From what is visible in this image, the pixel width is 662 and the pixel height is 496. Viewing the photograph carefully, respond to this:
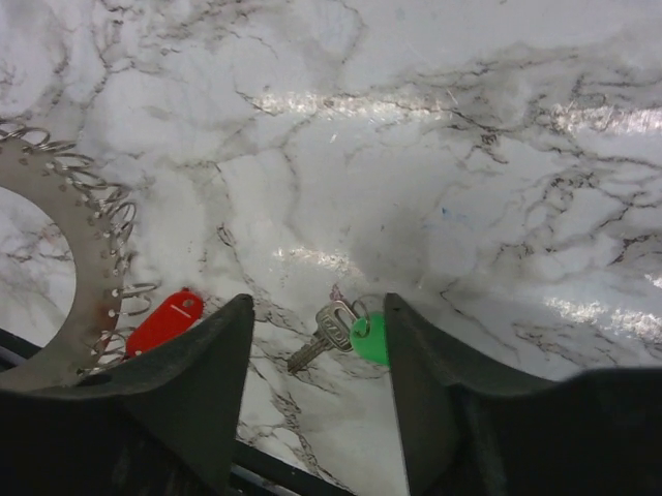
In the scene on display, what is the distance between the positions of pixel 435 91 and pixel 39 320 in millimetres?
321

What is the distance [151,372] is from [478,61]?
0.499 ft

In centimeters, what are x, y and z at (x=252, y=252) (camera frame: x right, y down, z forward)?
(-4.2, 0.1, 21.2)

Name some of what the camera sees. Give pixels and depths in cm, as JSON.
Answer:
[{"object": "green key", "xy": [355, 336], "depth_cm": 19.1}, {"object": "counter", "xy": [467, 155], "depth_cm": 16.2}]

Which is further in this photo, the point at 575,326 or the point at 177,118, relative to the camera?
the point at 177,118

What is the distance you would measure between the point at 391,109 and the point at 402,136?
1.3cm

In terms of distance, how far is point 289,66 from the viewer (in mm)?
186

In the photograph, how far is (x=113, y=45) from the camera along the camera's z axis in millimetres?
226

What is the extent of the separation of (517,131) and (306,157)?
90 mm

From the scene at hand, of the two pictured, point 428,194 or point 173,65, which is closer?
point 428,194

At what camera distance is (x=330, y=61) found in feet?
0.58

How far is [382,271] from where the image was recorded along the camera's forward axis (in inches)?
7.28

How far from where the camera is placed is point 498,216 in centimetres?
16.1

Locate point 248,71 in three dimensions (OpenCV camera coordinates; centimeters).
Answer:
(-4.1, -8.6, 19.4)

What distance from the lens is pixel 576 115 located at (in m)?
0.14

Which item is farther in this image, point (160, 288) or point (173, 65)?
point (160, 288)

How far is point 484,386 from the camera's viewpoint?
2.57 inches

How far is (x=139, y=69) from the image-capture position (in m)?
0.22
